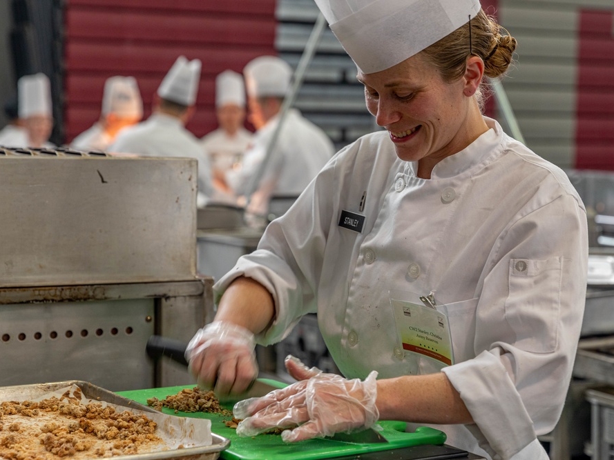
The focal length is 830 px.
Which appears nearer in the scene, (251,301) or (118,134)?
(251,301)

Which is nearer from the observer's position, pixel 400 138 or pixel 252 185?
pixel 400 138

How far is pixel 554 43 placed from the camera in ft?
23.2

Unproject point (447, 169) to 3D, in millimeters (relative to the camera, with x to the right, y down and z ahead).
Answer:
(240, -104, 1418)

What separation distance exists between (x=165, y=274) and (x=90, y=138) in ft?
14.8

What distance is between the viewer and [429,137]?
4.44 feet

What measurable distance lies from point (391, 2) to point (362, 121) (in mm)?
5298

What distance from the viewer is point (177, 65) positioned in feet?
17.4

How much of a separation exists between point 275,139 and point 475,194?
8.55ft

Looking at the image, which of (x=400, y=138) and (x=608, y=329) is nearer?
(x=400, y=138)

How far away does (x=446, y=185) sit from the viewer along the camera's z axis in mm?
1410

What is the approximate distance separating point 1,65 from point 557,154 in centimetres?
459

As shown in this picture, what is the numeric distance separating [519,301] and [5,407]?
2.64 feet

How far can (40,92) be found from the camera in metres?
5.95

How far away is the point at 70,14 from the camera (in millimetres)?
5653

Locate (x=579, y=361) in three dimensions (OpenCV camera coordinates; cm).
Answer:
(71, 34, 217)

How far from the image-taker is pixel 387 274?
143cm

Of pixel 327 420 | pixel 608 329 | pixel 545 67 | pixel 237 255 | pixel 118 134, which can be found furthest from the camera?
pixel 545 67

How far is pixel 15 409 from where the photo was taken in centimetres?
130

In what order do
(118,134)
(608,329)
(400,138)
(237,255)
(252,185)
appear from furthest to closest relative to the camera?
(118,134) → (252,185) → (237,255) → (608,329) → (400,138)

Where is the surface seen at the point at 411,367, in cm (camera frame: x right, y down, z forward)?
(18, 23, 140)

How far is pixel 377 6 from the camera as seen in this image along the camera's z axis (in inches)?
53.2

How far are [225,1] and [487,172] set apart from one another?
5075 millimetres
